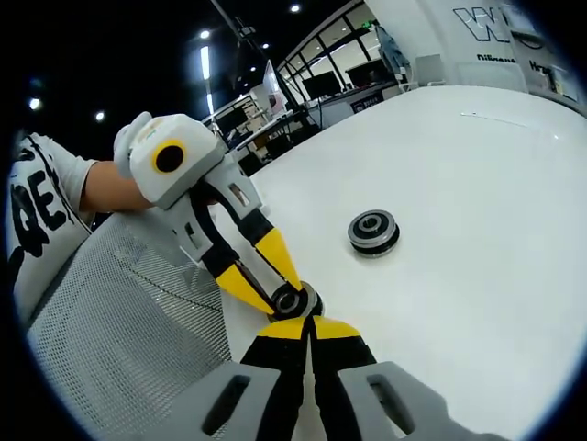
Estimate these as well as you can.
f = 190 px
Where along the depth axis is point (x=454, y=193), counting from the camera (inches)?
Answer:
6 in
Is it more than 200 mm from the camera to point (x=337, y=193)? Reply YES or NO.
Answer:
YES
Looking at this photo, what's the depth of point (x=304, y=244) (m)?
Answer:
0.21 m
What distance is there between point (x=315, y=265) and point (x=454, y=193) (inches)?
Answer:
6 in
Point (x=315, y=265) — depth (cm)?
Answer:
18 cm
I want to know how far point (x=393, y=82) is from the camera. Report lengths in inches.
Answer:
64 in
